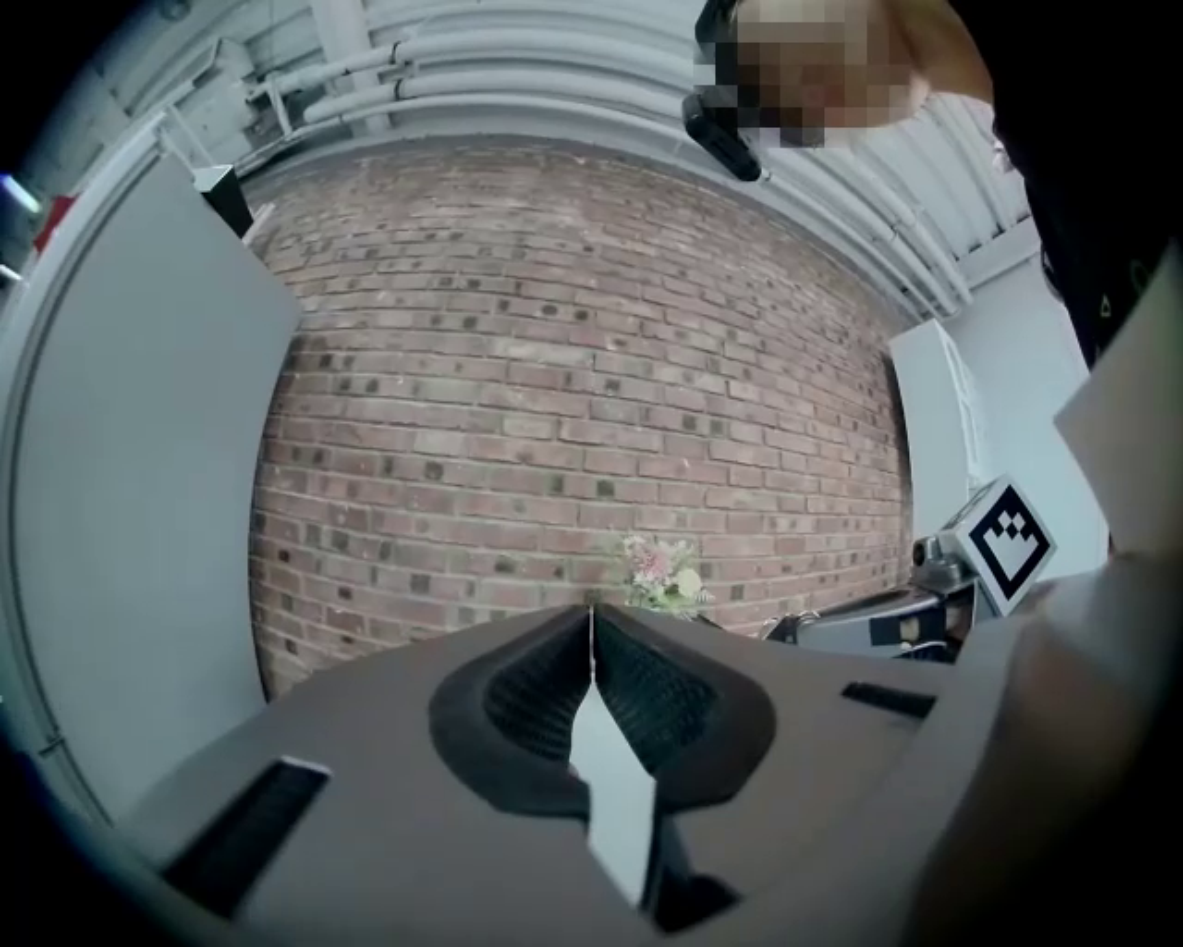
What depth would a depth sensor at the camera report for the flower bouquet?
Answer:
~41.2 centimetres
